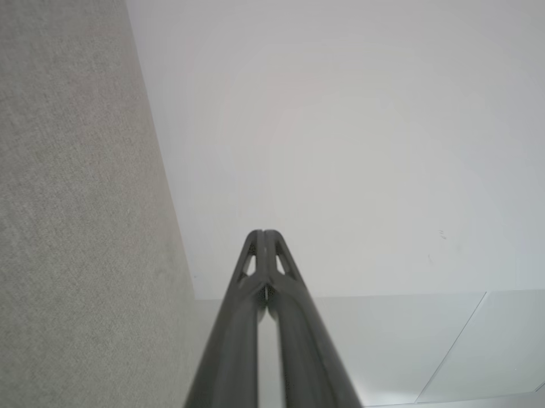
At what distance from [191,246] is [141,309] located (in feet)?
1.394

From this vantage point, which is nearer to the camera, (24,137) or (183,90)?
(24,137)

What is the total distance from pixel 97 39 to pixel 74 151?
0.371ft

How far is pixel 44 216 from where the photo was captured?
17.5 cm

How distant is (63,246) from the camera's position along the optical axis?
191 millimetres

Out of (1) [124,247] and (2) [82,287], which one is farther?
(1) [124,247]

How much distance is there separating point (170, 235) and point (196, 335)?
269 millimetres

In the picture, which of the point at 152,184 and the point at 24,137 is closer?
the point at 24,137

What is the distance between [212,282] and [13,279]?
0.680 metres

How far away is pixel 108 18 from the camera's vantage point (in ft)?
0.834

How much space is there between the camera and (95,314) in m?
0.226

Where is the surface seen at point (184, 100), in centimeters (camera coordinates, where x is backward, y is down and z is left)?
(-51.5, -19.5, 16.4)

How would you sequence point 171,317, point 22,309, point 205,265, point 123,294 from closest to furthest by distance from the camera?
1. point 22,309
2. point 123,294
3. point 171,317
4. point 205,265

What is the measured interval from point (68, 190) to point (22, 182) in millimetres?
38

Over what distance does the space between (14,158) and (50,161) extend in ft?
0.089

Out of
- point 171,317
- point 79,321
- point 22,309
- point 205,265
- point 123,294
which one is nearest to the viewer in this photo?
point 22,309

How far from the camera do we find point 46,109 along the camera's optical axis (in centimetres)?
17.8

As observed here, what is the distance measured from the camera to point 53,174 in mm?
184

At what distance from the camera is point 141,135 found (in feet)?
1.046

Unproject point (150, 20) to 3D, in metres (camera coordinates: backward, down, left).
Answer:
(-0.442, -0.305, 0.201)

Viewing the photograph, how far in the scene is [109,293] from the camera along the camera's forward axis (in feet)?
0.803

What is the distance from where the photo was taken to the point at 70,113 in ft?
0.657

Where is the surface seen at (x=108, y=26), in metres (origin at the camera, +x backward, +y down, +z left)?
(-0.256, -0.171, 0.157)
